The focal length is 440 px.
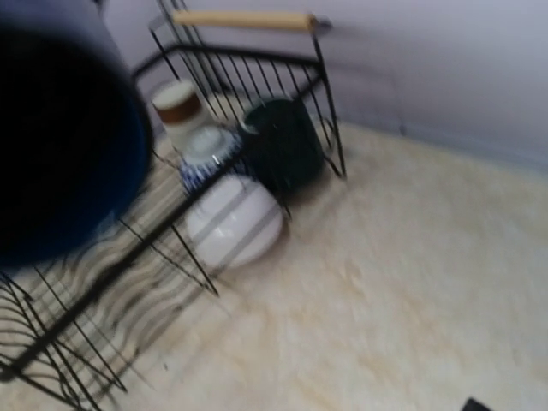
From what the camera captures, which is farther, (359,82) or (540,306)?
(359,82)

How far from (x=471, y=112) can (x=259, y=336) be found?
0.353m

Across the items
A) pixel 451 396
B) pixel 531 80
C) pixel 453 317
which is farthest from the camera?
pixel 531 80

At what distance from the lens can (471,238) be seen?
1.384 feet

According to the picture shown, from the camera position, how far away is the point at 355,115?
0.629 m

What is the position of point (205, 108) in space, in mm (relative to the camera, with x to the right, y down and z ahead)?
(-95, -143, 630)

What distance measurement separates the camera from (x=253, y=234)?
45.5 cm

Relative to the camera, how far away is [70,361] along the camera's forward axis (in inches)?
18.72

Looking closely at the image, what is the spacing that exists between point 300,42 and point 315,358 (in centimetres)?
42.2

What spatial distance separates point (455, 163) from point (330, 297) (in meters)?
0.224

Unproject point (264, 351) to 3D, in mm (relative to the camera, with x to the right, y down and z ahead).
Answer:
(-5, 142, 414)

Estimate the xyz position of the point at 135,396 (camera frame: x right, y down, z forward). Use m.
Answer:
(-0.139, 0.197, 0.421)

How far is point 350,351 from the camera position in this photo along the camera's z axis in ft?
1.263

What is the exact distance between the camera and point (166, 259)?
54.2 cm

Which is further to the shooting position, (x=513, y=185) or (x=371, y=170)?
(x=371, y=170)

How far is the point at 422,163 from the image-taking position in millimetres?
514

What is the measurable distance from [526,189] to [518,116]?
0.272ft

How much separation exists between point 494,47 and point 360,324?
312 millimetres

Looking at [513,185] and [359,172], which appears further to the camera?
[359,172]

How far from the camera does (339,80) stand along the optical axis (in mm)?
598

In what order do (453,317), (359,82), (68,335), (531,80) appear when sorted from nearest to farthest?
1. (453,317)
2. (531,80)
3. (68,335)
4. (359,82)

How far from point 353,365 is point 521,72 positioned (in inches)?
13.30

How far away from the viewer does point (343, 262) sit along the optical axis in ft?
1.497
